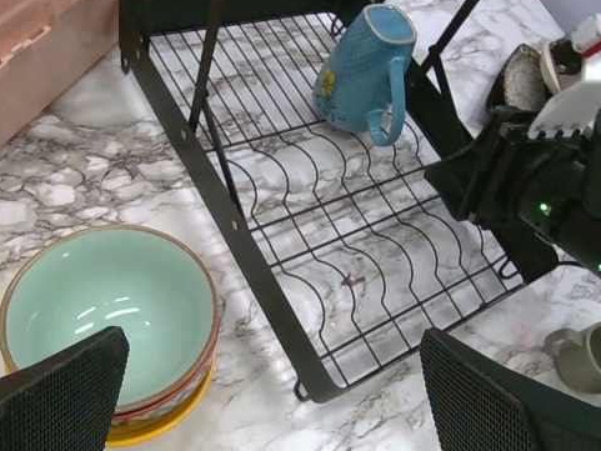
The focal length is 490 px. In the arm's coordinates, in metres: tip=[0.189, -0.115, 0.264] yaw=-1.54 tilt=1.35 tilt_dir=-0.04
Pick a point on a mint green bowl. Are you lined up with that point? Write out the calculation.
Mint green bowl: at (131, 277)
Where the gripper would land if lowered straight down: (193, 447)
Gap right in the image ~ -0.055 m
Gap up in the image ~ 0.088 m
Image right, in the arm's axes = (cos(yaw), sin(yaw)) = (cos(-1.54), sin(-1.54)) = (0.031, -1.000)
Image up, in the arm's axes = (-sin(yaw), cos(yaw)) = (1.000, 0.031)
Move = gap right * image right + gap up * image up = -0.055 * (0.031, -1.000) + 0.088 * (1.000, 0.031) = (0.086, 0.058) m
Goal = tip + move = (0.189, -0.115) + (0.086, 0.058) = (0.275, -0.057) m
Distance to move = sqrt(0.086**2 + 0.058**2) = 0.104 m
Lined up (within 0.02 m)? 0.104 >= 0.02, so no
